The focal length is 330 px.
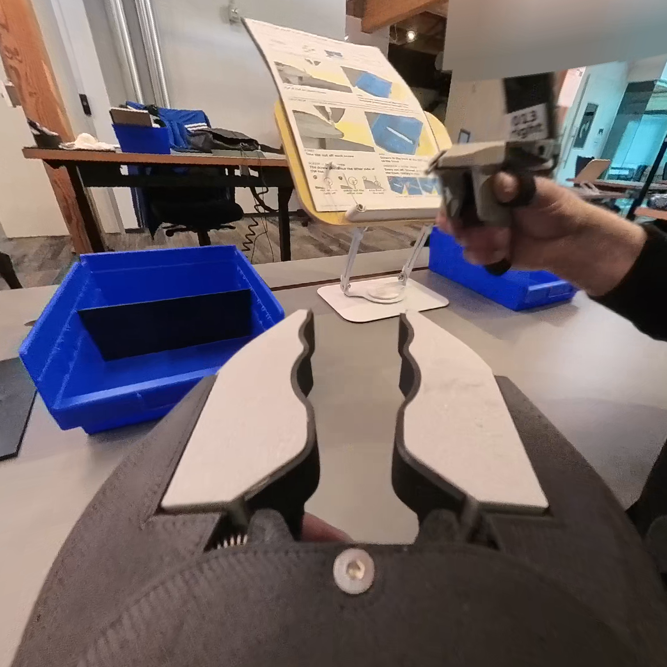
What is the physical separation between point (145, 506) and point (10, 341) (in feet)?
1.92

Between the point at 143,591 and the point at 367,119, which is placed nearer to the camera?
the point at 143,591

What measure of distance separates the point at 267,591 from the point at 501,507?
0.140 feet

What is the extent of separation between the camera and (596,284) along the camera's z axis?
32.1cm

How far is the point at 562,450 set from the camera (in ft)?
0.22

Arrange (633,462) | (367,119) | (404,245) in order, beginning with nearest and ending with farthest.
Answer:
(633,462), (367,119), (404,245)

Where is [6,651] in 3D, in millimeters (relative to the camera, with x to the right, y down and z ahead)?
(-184, 180, 197)

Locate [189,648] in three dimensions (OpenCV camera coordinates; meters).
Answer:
(-0.018, 0.040, 0.042)

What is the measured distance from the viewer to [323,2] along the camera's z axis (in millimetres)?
4006

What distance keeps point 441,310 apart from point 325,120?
0.37 meters

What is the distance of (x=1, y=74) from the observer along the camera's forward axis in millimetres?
2882

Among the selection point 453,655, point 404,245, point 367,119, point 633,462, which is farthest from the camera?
point 404,245

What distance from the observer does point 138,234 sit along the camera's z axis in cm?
369.7

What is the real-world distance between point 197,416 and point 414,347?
0.06 m

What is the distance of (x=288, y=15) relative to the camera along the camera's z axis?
3.92 metres

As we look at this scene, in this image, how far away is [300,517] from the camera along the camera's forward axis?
0.25 m

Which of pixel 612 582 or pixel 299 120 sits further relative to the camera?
pixel 299 120

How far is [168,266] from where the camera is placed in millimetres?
551

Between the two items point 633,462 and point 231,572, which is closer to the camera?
point 231,572

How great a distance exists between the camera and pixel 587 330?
1.797ft

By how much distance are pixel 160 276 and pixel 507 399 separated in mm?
577

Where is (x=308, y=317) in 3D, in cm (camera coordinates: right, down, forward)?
(-0.9, -0.6, 12.0)

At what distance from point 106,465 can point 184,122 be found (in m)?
2.58
